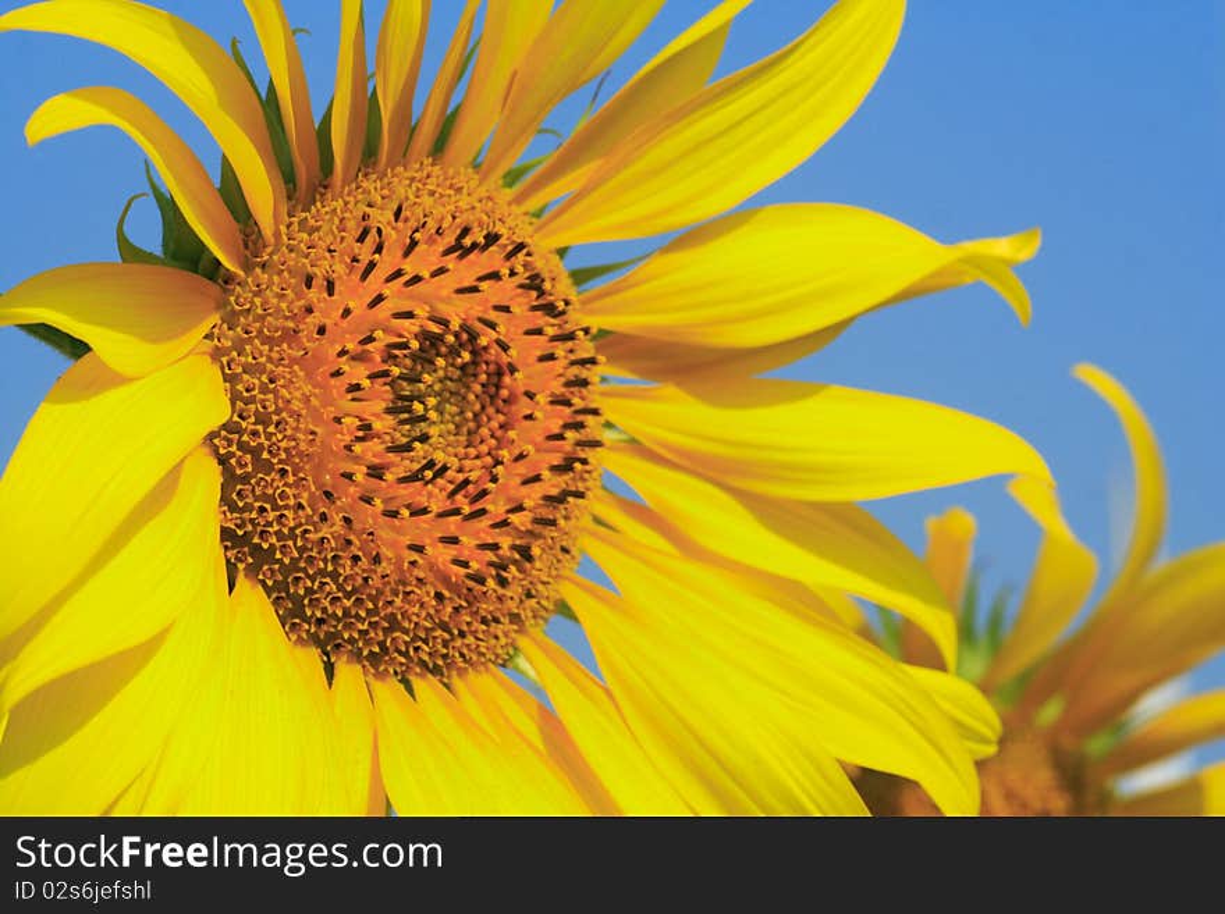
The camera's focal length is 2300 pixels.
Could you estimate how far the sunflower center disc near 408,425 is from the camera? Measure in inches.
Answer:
16 in
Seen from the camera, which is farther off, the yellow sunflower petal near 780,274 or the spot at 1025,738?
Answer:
The spot at 1025,738
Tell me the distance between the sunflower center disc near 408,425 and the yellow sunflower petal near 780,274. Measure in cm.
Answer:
8 cm
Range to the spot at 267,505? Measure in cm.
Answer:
39 cm
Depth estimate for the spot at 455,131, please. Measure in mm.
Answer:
418 mm
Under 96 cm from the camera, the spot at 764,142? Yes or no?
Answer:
Yes
